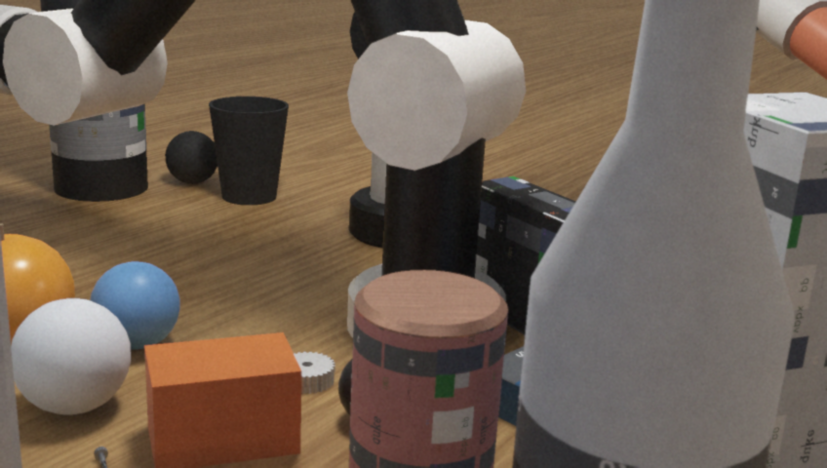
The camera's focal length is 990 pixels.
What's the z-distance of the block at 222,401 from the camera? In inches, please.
20.3 inches
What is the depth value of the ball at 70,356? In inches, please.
21.1 inches
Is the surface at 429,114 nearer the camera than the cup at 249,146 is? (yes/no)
yes
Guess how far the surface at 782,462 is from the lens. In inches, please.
18.6 inches
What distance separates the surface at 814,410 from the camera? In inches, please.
18.5 inches
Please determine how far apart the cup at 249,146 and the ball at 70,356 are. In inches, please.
16.1 inches
